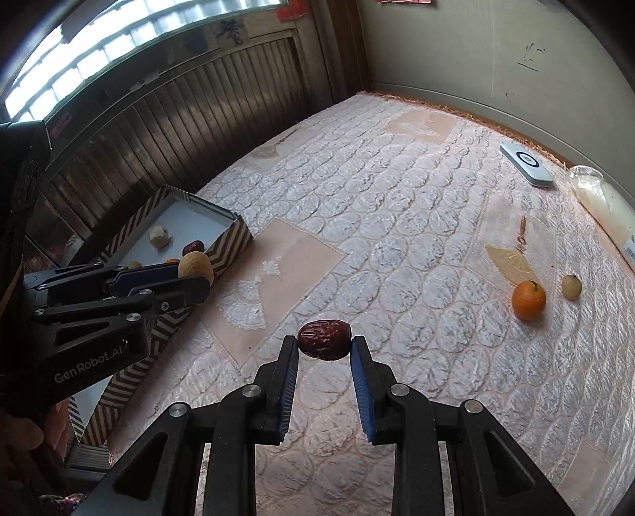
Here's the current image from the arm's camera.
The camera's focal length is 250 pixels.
### Of the two ends of the x-interval covering the orange @ (528, 298) and the red date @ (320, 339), which, left or right, is set by the red date?
[a] right
[b] left
b

### A person faces the camera. To push the orange @ (528, 298) toward the red date, which way should they slide it, their right or left?
[a] left
[b] right
b

